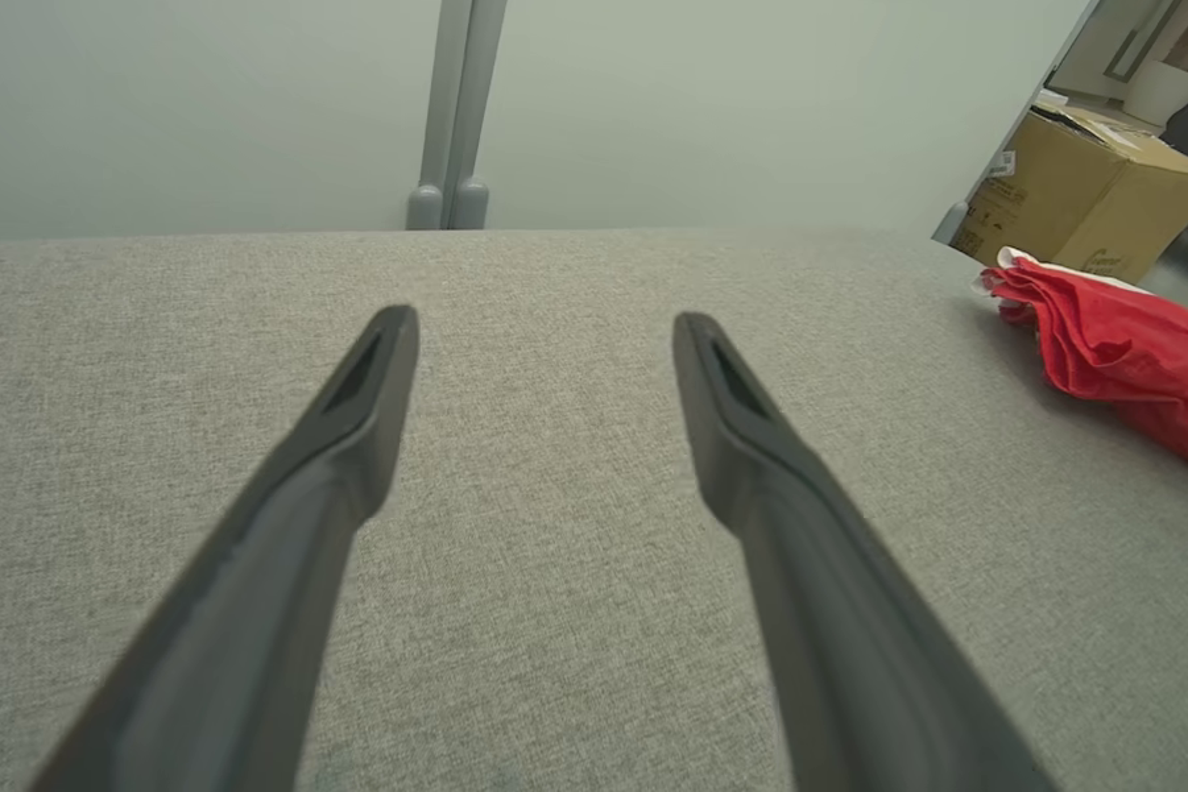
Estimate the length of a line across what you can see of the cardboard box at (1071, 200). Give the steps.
Physical span ~ 35.0 cm
Opposite edges: (998, 158), (1160, 253)
Apparent span = sqrt((1160 - 998)**2 + (253 - 158)**2) = 188 px
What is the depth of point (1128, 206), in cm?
107.9
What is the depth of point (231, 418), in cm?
25.5
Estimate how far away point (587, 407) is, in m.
0.308
